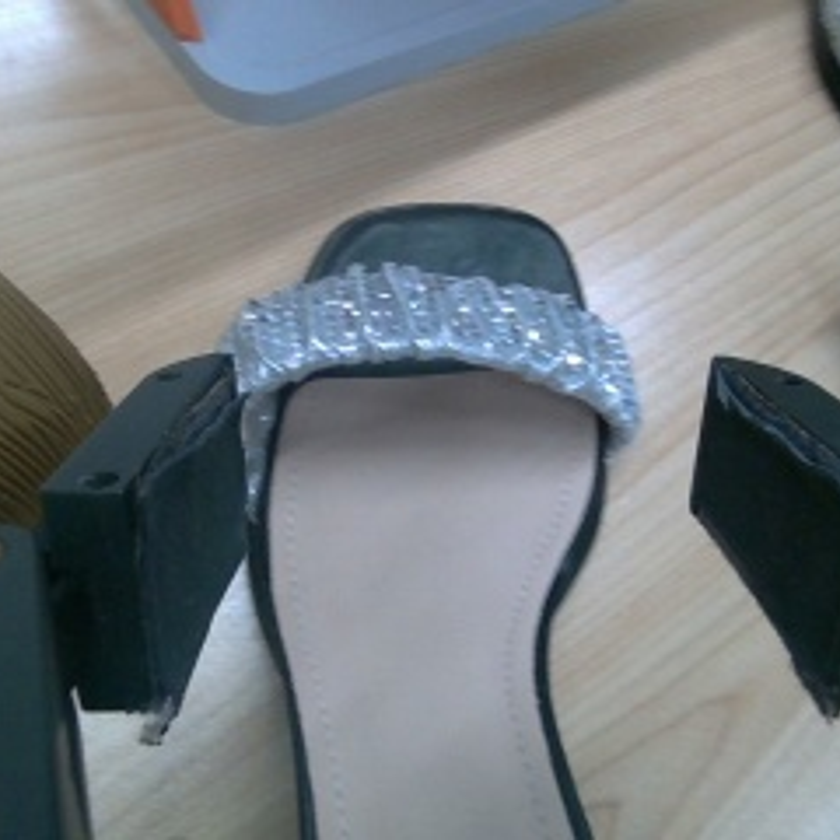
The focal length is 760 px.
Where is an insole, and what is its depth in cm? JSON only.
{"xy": [435, 467], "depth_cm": 17.6}
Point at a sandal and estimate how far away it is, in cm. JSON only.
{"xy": [435, 383], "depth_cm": 18.6}
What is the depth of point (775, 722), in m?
0.180
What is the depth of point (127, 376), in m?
0.189
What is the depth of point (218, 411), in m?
0.094
